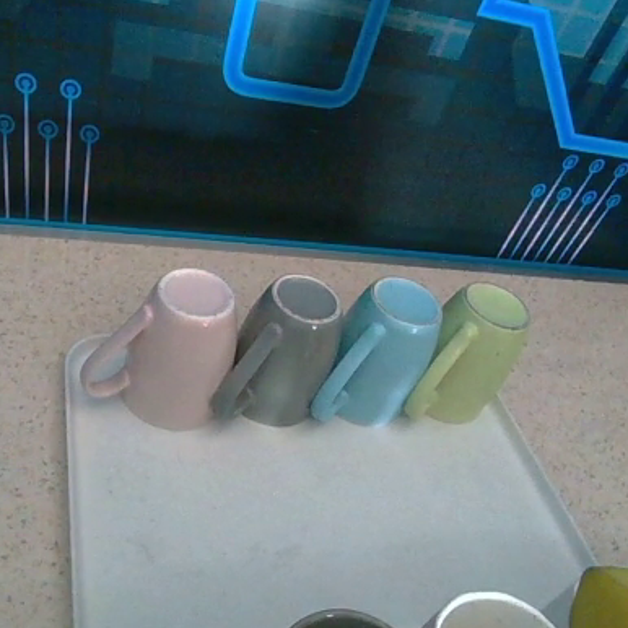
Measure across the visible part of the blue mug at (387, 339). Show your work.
True span ≈ 12.1 cm
Edge pixels: (355, 422), (411, 282)
Span in pixels = √((411 − 355)² + (422 − 282)²) = 151 px
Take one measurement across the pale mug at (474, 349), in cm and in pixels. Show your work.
True span ≈ 11.9 cm
Edge pixels: (446, 421), (499, 288)
Span in pixels = √((499 − 446)² + (421 − 288)²) = 143 px
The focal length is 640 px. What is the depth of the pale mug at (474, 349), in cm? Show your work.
Depth = focal length × true span ÷ span in pixels = 640 × 11.9 ÷ 143 = 53.3 cm
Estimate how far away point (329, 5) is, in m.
0.534
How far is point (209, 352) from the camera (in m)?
0.430
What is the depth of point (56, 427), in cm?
45.6
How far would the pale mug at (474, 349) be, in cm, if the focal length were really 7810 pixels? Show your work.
Depth = focal length × true span ÷ span in pixels = 7810 × 11.9 ÷ 143 = 649.9 cm
